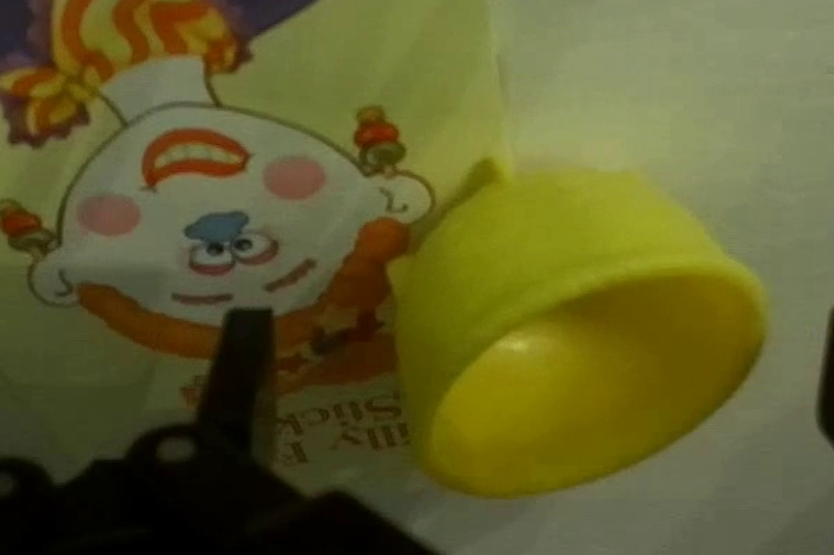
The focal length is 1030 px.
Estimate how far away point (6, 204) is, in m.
0.164
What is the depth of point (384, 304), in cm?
19.4
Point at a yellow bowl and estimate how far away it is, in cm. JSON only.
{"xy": [577, 408], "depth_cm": 17.5}
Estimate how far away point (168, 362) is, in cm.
20.1
